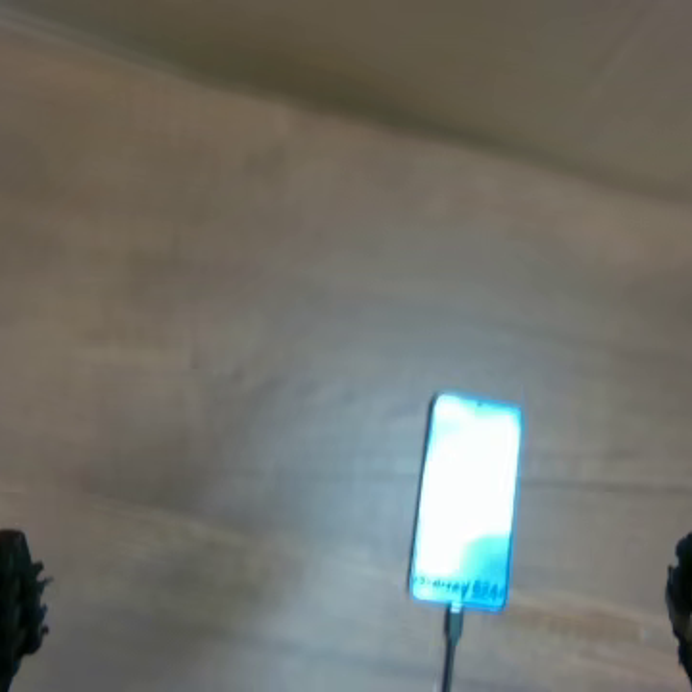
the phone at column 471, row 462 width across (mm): 75
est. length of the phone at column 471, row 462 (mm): 163
